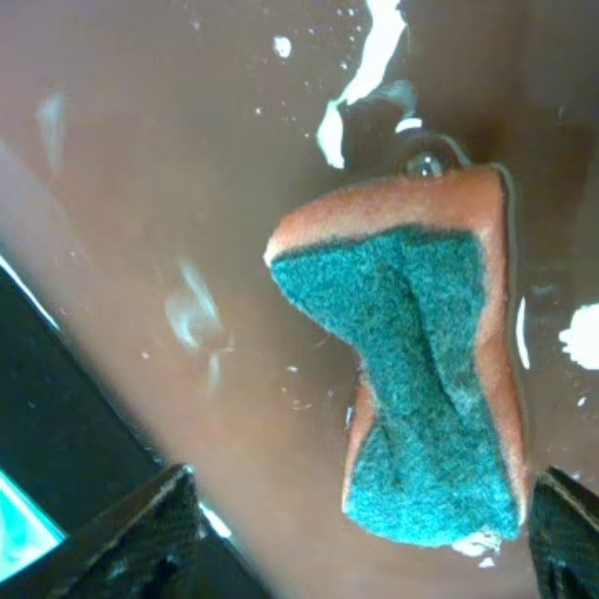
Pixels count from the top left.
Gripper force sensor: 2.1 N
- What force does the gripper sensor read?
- The gripper force sensor reads 2.1 N.
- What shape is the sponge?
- It is narrow in the middle and wider at both ends, a bit like an hourglass.
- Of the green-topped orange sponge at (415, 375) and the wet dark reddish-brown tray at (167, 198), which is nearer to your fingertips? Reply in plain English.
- The green-topped orange sponge is closer.
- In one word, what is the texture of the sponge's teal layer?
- Fuzzy
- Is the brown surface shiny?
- Yes, the brown surface is shiny and reflects light.
